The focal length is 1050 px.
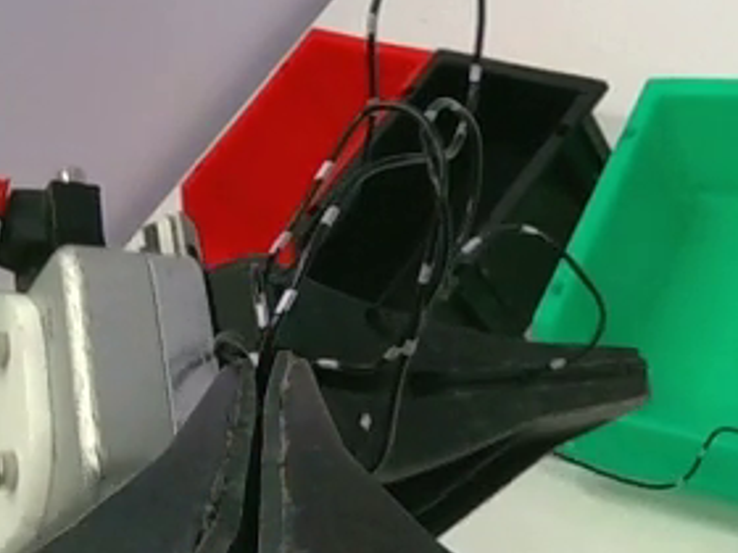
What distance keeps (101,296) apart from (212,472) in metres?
0.068

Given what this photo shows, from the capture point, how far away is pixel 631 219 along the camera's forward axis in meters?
0.484

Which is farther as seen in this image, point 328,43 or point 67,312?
point 328,43

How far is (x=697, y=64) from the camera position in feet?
1.983

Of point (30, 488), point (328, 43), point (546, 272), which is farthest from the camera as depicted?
point (328, 43)

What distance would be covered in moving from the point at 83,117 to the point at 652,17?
0.409 meters

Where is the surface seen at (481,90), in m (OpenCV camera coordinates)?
(0.062, -0.104, 0.583)

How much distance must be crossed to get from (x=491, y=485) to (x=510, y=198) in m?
0.248

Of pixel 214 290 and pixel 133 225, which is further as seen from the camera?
pixel 133 225

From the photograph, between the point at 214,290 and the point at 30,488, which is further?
the point at 214,290

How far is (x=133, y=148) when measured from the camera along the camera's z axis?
80.3 cm

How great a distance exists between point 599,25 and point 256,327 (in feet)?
1.694

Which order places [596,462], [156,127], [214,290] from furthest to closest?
[156,127] → [596,462] → [214,290]

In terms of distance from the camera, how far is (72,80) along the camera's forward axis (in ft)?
2.472

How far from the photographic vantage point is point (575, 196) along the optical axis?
1.738 ft

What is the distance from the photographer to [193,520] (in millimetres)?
87

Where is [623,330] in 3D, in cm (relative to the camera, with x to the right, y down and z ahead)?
(11.6, 2.4, 48.6)

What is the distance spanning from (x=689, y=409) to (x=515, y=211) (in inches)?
4.69

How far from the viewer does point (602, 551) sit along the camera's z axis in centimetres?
45.9

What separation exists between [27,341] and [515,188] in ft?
1.228

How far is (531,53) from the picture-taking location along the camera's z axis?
688 millimetres

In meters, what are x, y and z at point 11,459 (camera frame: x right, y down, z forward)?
(-0.053, 0.027, 0.153)

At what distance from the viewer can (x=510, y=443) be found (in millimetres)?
268
